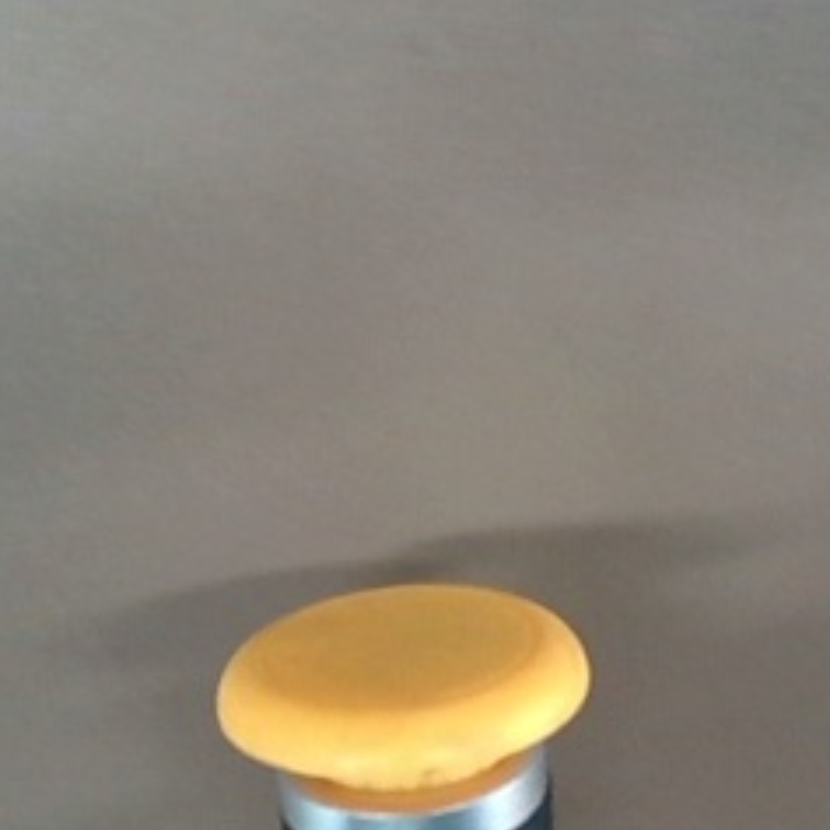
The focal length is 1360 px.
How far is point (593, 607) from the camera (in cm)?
18.0
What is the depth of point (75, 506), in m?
0.170
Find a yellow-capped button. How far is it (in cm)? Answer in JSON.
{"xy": [411, 684], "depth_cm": 14.1}
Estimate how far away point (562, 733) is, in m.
0.186
